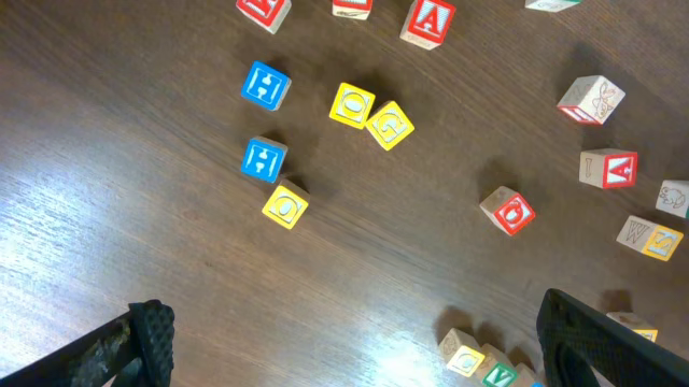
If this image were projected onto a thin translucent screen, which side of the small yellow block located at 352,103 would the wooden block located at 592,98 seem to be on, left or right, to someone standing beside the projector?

right

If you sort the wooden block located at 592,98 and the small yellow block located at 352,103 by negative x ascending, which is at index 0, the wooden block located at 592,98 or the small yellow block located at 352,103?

the wooden block

